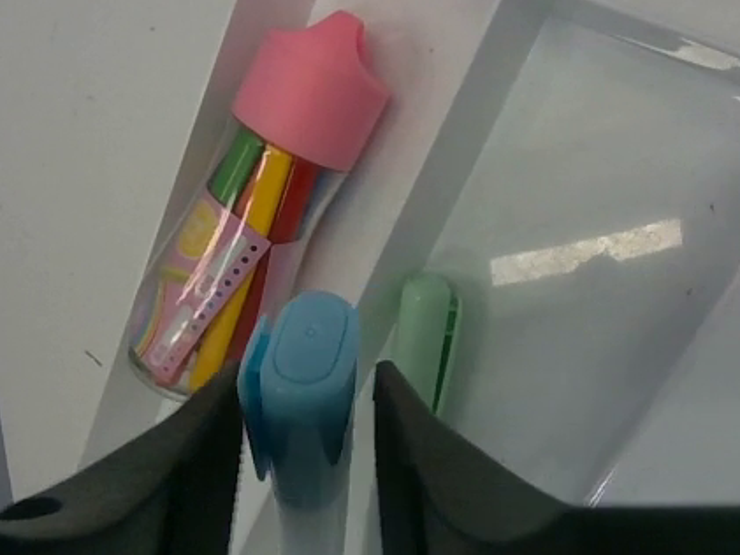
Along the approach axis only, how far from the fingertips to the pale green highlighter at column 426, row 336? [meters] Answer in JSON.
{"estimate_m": 0.042}
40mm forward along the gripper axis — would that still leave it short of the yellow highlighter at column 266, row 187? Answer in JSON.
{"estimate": true}
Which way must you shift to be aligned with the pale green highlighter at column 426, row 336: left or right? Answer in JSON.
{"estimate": "right"}
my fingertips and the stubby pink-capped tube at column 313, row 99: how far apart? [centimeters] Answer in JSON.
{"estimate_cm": 9.1}
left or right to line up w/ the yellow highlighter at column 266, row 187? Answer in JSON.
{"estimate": "left"}
